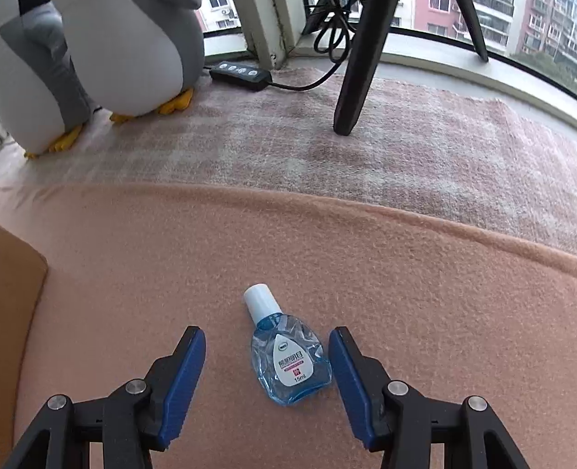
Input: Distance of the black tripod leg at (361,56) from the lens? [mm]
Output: About 145 mm
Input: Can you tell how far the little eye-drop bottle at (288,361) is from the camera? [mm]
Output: About 106 mm
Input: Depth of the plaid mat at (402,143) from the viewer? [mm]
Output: About 176 mm
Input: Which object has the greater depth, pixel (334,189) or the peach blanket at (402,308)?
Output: Pixel (334,189)
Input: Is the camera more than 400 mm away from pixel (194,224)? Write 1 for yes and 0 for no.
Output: 0
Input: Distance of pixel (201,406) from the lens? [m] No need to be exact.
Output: About 0.12 m
